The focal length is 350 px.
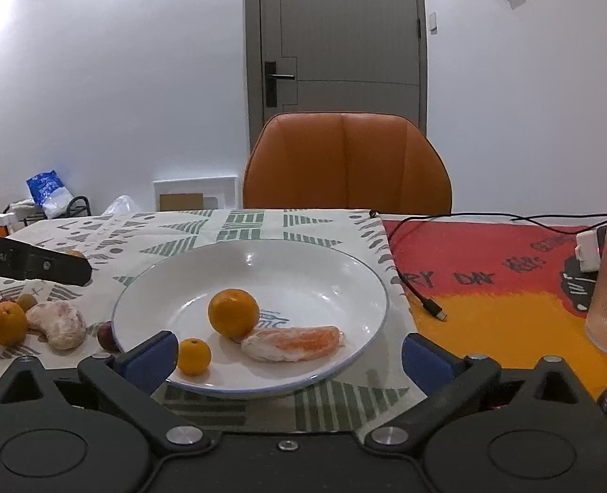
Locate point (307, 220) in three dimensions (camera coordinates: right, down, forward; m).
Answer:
(0.007, -0.038, 0.520)

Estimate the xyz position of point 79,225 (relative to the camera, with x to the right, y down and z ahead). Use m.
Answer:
(-0.401, -0.038, 0.535)

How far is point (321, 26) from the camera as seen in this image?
1481 millimetres

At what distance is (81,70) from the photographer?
151.5 centimetres

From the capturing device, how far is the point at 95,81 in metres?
1.55

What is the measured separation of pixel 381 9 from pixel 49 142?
204.2 centimetres

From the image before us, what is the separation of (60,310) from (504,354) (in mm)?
393

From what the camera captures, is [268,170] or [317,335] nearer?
[317,335]

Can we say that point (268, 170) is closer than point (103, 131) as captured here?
Yes

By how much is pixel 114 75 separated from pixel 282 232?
1.73 metres

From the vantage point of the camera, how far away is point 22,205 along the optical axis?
1.62m

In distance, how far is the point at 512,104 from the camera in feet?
2.85

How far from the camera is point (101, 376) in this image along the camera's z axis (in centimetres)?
7.1

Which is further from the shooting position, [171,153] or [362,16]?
[171,153]

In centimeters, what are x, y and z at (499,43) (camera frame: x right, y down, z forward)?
(63.7, -65.1, 85.7)

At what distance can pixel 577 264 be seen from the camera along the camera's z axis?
1.257 ft

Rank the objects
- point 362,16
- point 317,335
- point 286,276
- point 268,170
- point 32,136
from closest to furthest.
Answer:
point 317,335 → point 286,276 → point 268,170 → point 362,16 → point 32,136

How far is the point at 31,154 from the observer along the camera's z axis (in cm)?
168.1

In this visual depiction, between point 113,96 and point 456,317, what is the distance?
1966mm

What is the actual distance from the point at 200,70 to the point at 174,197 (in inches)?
27.08

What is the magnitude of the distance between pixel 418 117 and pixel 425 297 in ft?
5.12

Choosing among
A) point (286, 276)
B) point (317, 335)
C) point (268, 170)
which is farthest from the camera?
point (268, 170)

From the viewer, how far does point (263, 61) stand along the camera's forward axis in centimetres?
155.0
